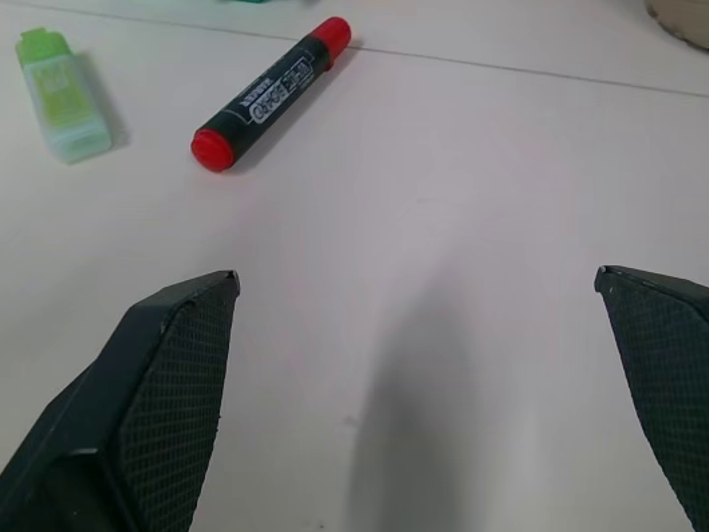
<question>How far back from the lens is the red marker at (271,91)? Roughly is fine.</question>
<answer>Its depth is about 0.24 m.</answer>
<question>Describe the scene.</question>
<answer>A white surface with a thin seam across it holds a black marker with red ends and a small translucent bottle with a green cap. Two dark gripper fingers with textured inner pads reach in from the lower left and right. Parts of other objects are just visible at the top edge and in the upper right corner.</answer>
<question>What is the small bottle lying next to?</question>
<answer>The black and red marker.</answer>
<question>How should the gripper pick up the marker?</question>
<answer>Close the fingers across the middle of its barrel, at right angles to its length.</answer>
<question>What width must the gripper clear to close on the red marker at (271,91)? Roughly is fine.</question>
<answer>I'd say 0.02 m.</answer>
